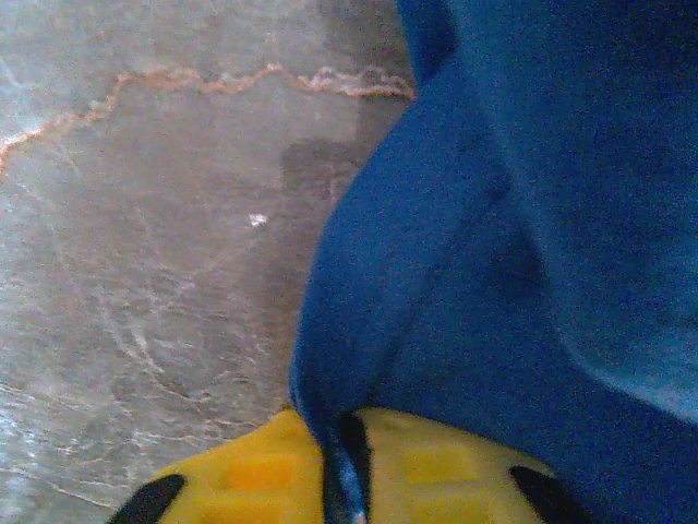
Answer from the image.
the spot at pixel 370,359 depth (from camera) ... 2.9 inches
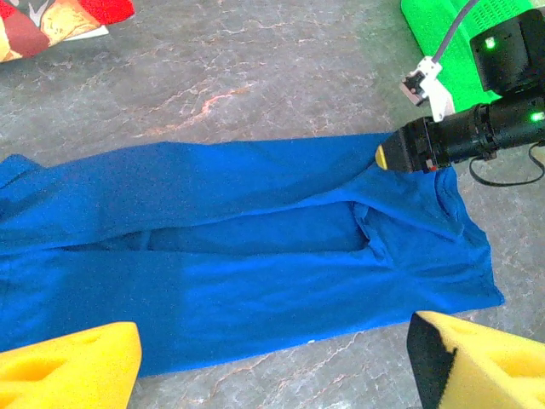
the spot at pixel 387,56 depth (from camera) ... 23.9 inches
